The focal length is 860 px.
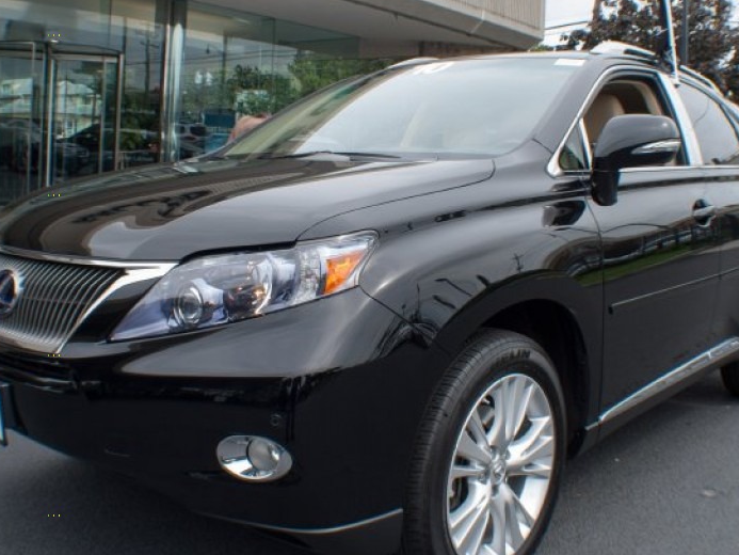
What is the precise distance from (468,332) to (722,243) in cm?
197

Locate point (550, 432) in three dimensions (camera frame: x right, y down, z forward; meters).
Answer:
(0.57, 0.48, 2.70)

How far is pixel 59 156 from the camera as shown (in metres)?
13.4

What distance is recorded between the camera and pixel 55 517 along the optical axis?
2.98m

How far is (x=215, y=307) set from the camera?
211cm

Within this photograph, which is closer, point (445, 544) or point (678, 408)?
point (445, 544)

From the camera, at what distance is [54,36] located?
1315 cm

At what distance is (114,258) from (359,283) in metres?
0.65

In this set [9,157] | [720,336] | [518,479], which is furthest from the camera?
[9,157]

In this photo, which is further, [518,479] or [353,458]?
[518,479]

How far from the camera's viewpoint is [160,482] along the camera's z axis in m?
2.17

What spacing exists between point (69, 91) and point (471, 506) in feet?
41.1

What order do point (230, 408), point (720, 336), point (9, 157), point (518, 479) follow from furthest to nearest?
point (9, 157) > point (720, 336) > point (518, 479) > point (230, 408)

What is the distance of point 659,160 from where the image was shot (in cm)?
303

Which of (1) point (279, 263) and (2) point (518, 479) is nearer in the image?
(1) point (279, 263)

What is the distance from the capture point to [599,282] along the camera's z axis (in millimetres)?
2862

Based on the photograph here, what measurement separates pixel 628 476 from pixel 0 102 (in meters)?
11.9

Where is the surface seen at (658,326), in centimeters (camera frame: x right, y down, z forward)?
(111, 19, 329)

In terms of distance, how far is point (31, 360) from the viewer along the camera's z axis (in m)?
2.29

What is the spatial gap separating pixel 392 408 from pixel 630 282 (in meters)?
1.29

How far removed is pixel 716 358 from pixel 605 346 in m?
1.18

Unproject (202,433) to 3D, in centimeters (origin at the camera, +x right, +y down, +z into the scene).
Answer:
(-40, 37, 208)

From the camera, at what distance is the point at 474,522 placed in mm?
2448
